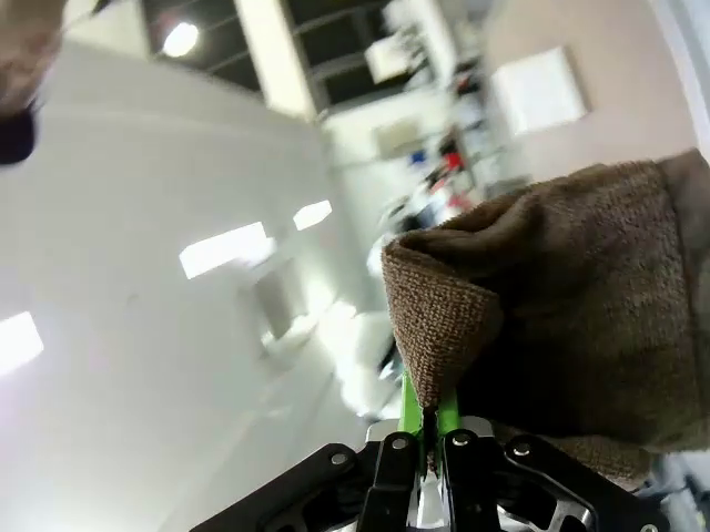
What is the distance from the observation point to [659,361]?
0.387 feet

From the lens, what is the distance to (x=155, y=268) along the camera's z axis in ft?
6.779

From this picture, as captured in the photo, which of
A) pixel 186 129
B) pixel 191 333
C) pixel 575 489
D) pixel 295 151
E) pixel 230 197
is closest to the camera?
pixel 575 489

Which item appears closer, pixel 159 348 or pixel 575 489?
pixel 575 489

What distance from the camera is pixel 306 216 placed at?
178.24 inches

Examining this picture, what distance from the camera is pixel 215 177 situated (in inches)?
114.41

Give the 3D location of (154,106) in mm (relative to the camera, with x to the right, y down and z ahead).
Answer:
(-1290, -1137, 2313)

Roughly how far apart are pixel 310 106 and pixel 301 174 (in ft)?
5.273

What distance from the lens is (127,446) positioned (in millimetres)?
1531

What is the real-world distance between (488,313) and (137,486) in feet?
6.401

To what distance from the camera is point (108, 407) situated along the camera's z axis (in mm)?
1511

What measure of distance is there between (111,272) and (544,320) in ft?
6.636

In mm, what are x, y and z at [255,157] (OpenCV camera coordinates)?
(-885, -1139, 3657)

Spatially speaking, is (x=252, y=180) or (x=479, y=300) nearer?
(x=479, y=300)

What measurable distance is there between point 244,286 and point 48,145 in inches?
68.06

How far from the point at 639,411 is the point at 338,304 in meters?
4.628

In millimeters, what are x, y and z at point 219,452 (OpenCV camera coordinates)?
(-750, 1009, 2110)

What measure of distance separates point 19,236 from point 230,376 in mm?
1551

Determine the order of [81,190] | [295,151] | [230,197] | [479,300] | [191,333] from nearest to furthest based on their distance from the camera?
[479,300], [81,190], [191,333], [230,197], [295,151]

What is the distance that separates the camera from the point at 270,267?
337.1cm

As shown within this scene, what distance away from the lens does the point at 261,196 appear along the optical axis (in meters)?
3.552

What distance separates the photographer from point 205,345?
231.3 centimetres

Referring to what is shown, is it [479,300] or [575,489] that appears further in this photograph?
[479,300]
